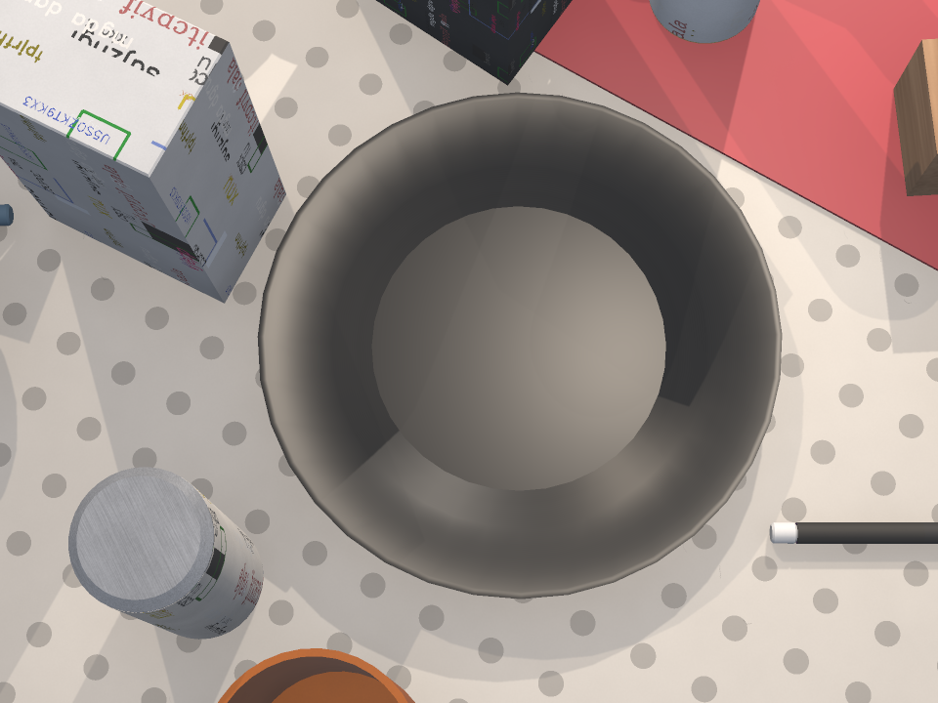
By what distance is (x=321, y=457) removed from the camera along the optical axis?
0.706m

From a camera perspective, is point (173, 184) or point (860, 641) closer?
point (173, 184)

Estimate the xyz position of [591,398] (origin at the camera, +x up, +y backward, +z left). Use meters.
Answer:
(-0.021, -0.723, -0.055)

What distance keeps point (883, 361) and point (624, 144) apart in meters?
0.154

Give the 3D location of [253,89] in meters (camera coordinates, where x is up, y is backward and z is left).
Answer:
(0.125, -0.768, 0.103)

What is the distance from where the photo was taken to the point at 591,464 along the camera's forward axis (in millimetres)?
716

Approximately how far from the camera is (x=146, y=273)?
29.38 inches

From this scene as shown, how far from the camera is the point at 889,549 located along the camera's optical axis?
708 millimetres

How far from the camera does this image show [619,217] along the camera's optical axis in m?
0.741

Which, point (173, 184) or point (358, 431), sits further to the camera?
point (358, 431)

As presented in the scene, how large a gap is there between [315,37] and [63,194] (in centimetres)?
15.6

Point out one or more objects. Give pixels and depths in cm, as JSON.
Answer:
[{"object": "plate", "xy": [520, 346], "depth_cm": 73.0}, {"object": "box", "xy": [137, 135], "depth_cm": 58.6}]

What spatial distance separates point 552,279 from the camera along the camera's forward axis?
738mm

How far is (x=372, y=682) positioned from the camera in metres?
0.694

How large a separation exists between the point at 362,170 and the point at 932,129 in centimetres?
25.3

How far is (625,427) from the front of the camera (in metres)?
0.720

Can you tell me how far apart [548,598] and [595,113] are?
22.1cm

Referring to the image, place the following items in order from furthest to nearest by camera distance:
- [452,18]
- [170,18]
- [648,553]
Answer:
[452,18]
[648,553]
[170,18]
